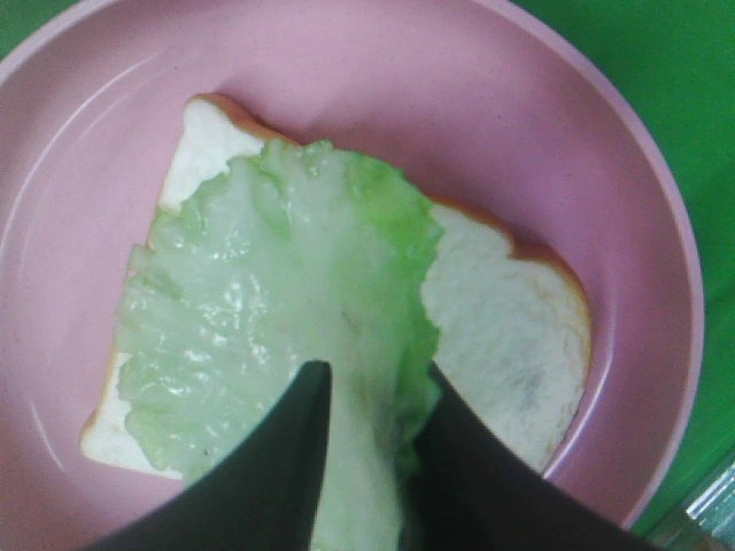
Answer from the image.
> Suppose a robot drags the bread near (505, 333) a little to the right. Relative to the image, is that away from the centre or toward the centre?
away from the centre
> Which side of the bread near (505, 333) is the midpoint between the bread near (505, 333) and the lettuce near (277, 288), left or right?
left
